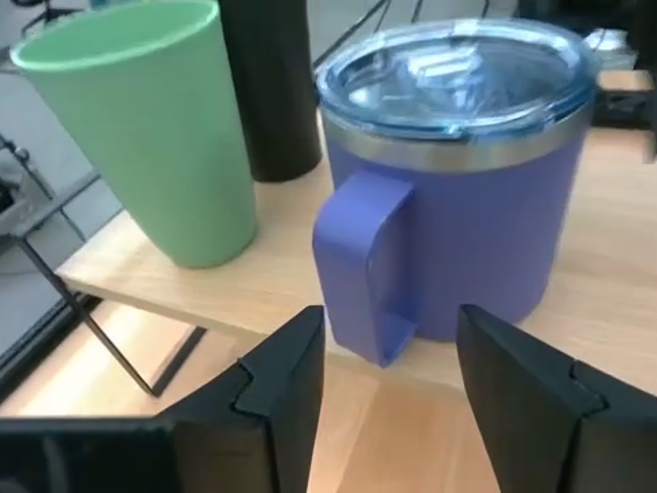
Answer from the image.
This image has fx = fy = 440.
the surface at x=398, y=415 distance to camera = 32.4 centimeters
the surface at x=173, y=256 distance to camera = 25.8 centimeters
the surface at x=624, y=41 distance to camera = 19.4 centimeters
